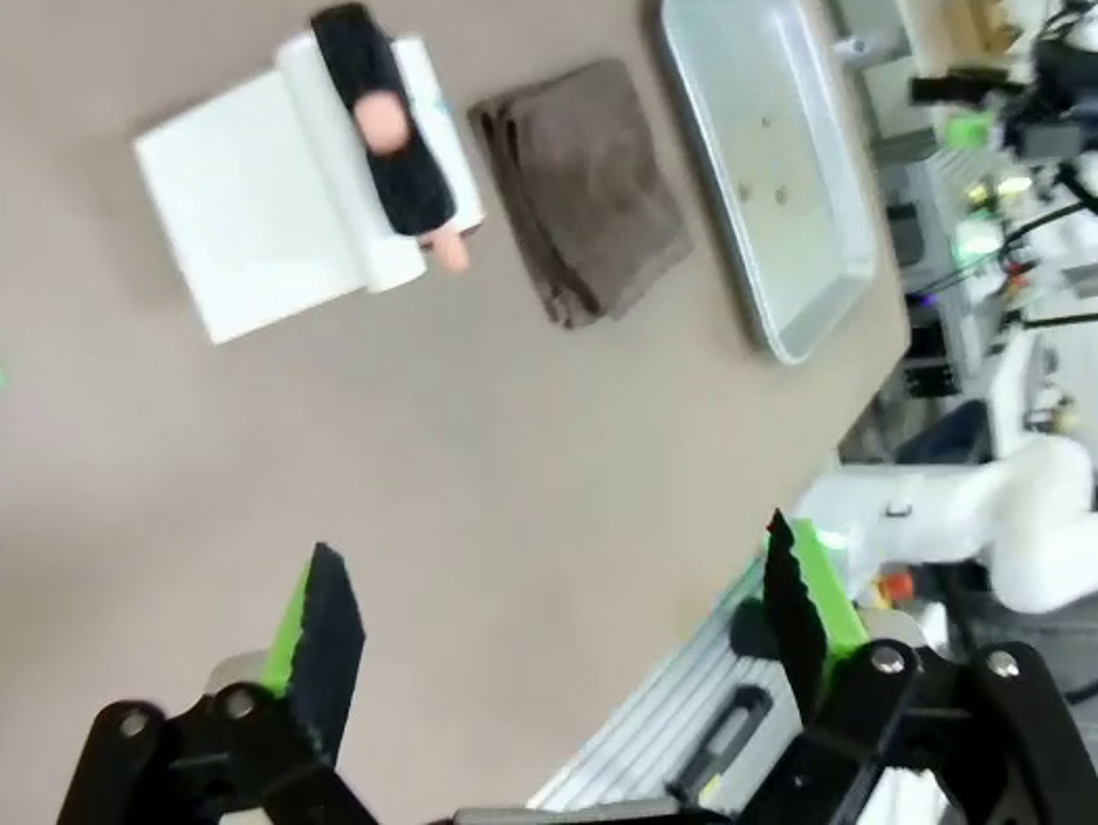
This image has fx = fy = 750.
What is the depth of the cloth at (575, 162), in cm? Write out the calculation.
Real size ≈ 16.3 cm
Endpoints: (545, 82), (629, 307)
Size in the image = √((629 − 545)² + (307 − 82)²) = 240 px
Distance = focal length × real size / size in the image = 750 × 16.3 / 240 = 50.9 cm
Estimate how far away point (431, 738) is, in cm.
39.4
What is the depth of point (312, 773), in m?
0.080
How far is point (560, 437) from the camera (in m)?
0.484
